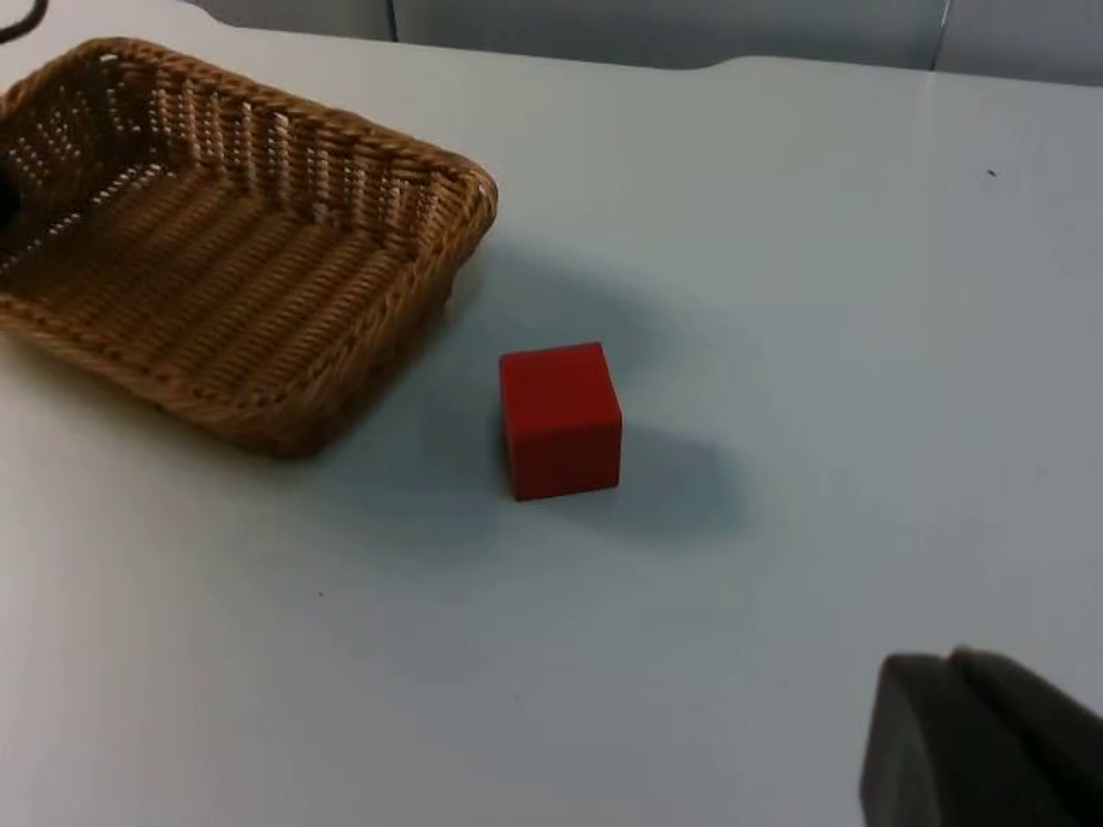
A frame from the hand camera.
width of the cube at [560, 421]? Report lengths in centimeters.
5 cm
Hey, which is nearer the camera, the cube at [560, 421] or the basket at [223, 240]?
the cube
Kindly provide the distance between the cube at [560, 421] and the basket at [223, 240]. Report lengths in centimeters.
27 cm
